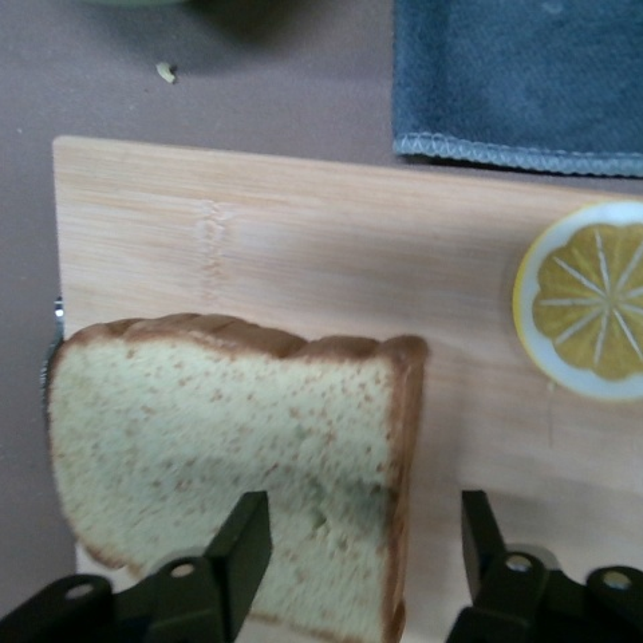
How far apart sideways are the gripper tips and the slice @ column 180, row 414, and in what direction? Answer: Left by 3 inches
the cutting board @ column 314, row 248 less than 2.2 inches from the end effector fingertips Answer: No
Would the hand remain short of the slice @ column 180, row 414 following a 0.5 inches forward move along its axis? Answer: Yes
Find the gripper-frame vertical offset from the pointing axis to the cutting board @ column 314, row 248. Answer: Up by 3 inches
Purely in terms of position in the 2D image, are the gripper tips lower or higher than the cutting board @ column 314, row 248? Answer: Lower
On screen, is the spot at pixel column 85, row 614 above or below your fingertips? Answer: Below
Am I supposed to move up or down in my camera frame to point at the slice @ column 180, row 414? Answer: Up
